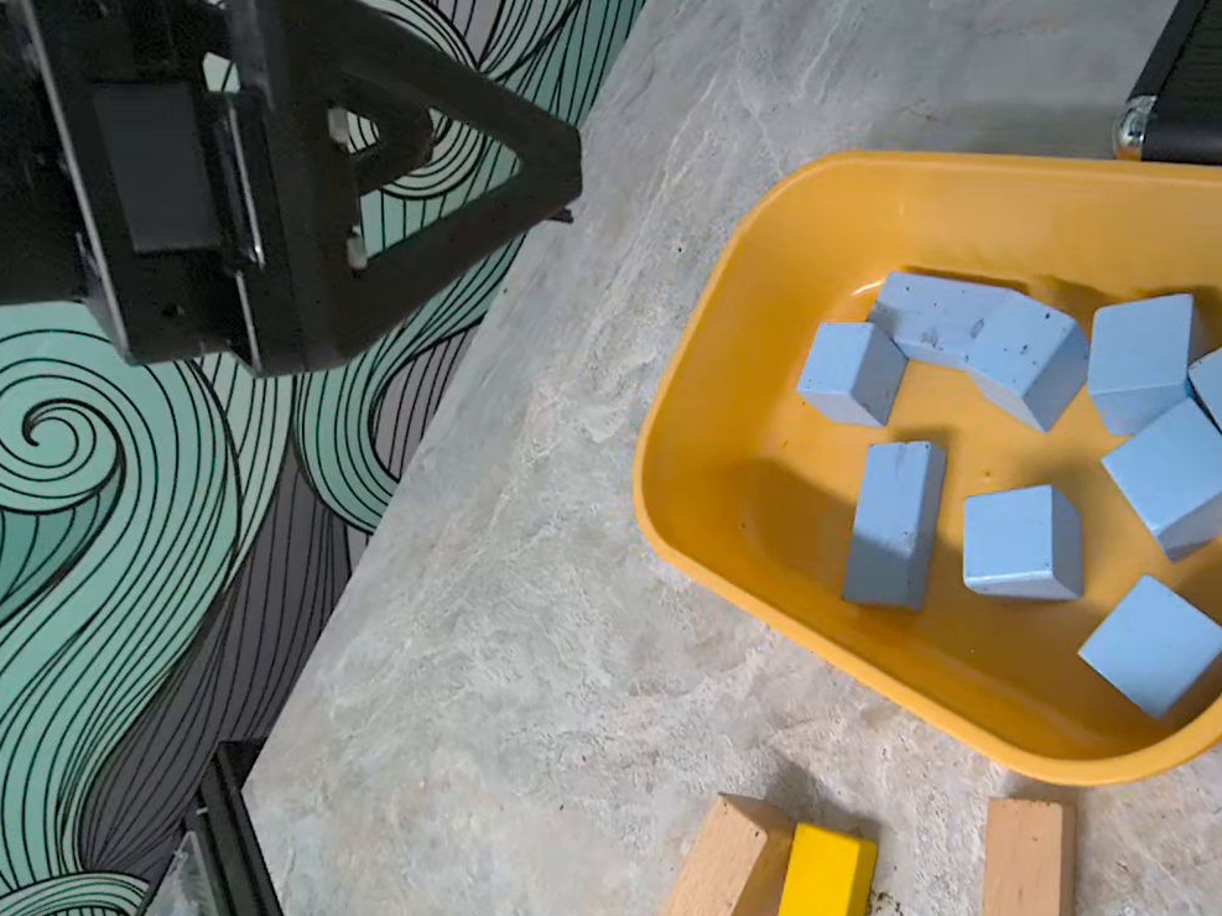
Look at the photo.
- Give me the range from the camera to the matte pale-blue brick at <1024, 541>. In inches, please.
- The matte pale-blue brick at <1024, 541> lies at roughly 10.6 in from the camera.
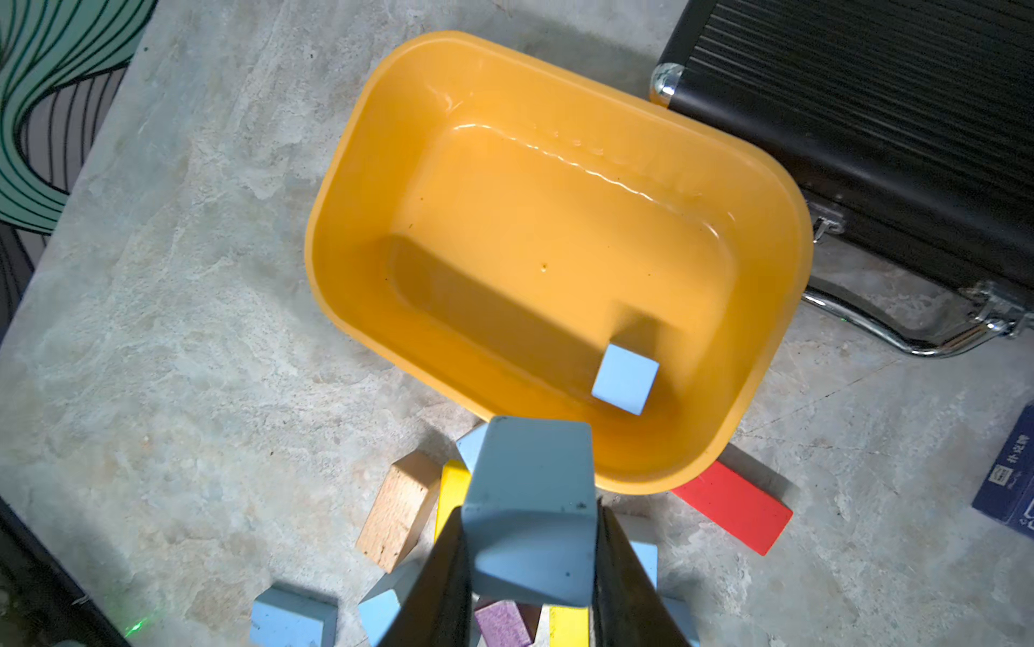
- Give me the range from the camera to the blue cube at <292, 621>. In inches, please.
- The blue cube at <292, 621> lies at roughly 10.3 in from the camera.
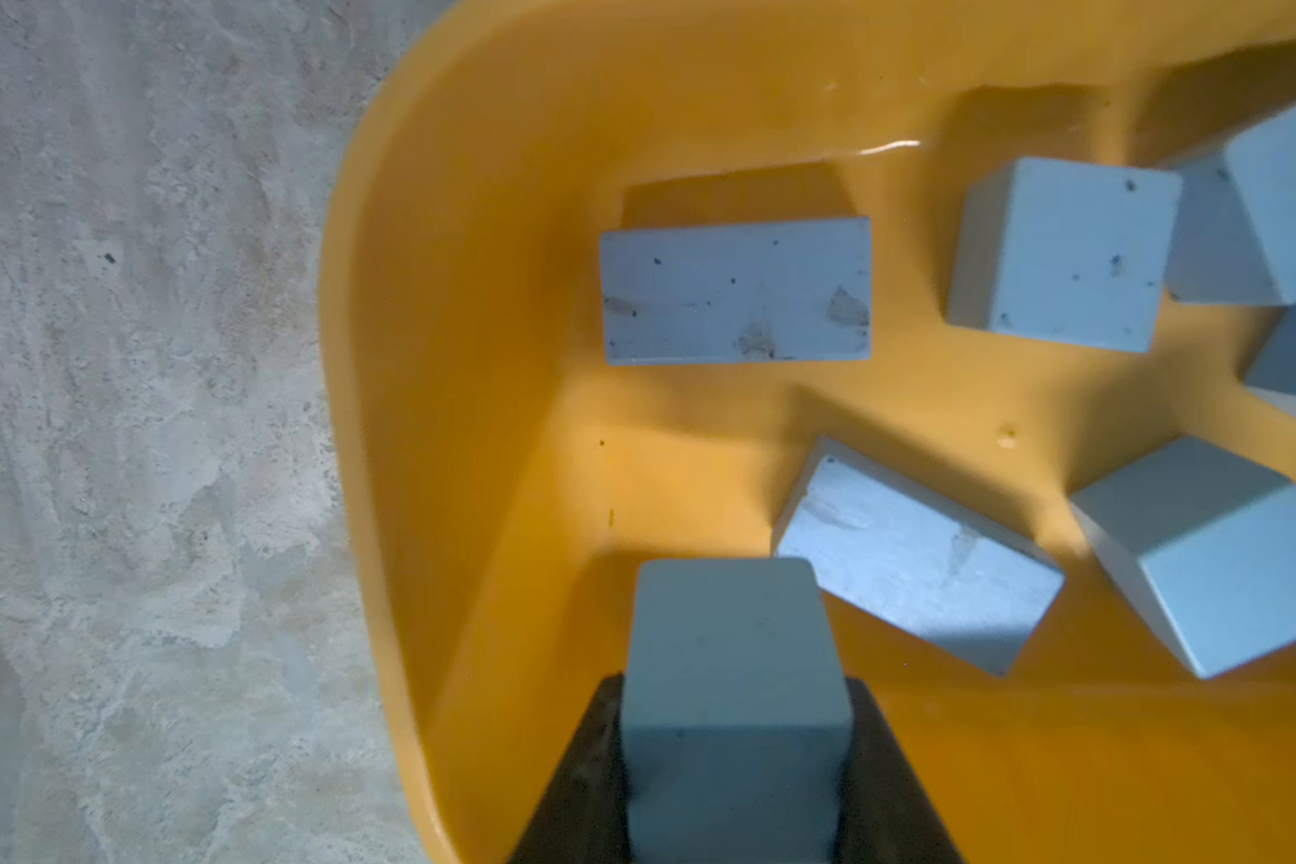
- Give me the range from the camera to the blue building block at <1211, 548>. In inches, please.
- The blue building block at <1211, 548> lies at roughly 4.3 in from the camera.
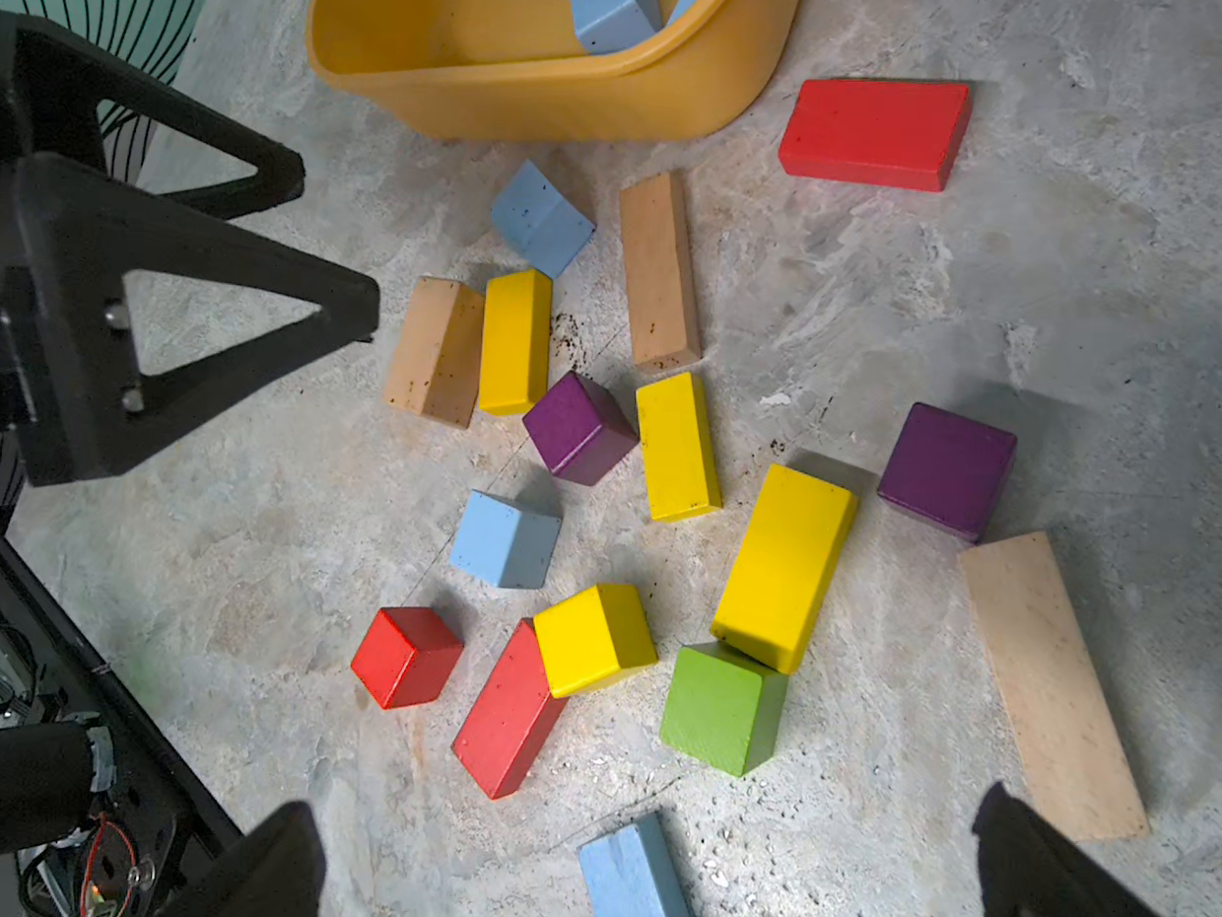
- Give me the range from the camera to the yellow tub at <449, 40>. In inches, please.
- The yellow tub at <449, 40> lies at roughly 14.5 in from the camera.
